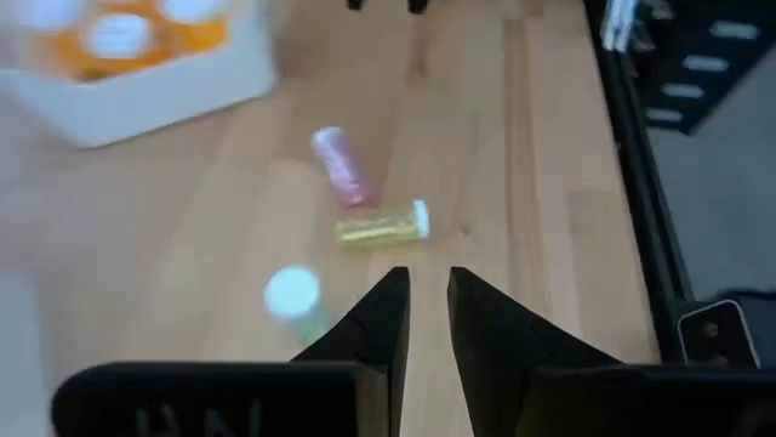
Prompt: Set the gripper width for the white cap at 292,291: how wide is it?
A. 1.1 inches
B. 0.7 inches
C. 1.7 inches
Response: A

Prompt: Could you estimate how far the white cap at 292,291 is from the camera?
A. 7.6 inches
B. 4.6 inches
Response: A

